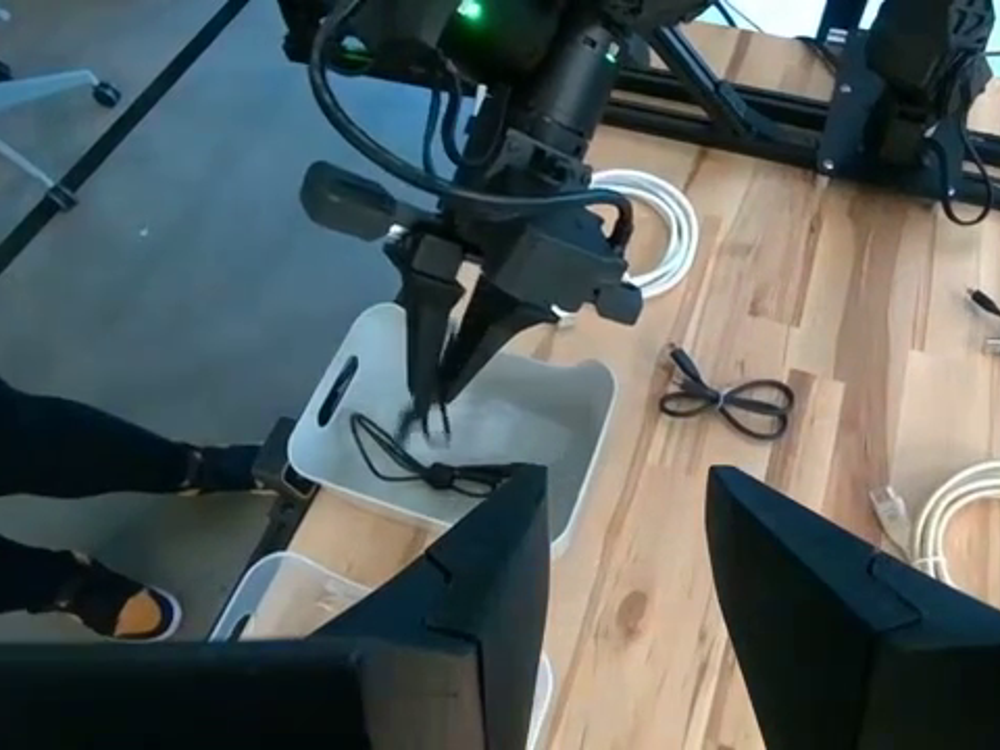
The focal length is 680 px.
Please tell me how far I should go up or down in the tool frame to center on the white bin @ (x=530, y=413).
down 6.2 inches

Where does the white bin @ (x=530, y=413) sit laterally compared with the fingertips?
left 1.8 inches

